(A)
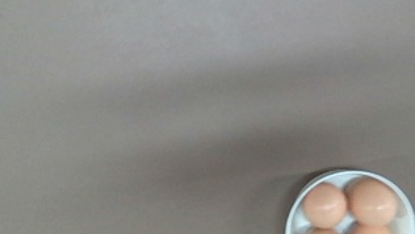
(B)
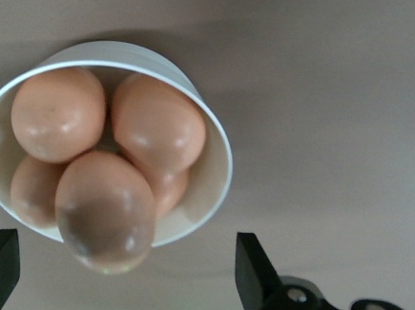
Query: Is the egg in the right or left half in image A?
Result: right
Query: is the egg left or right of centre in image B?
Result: left
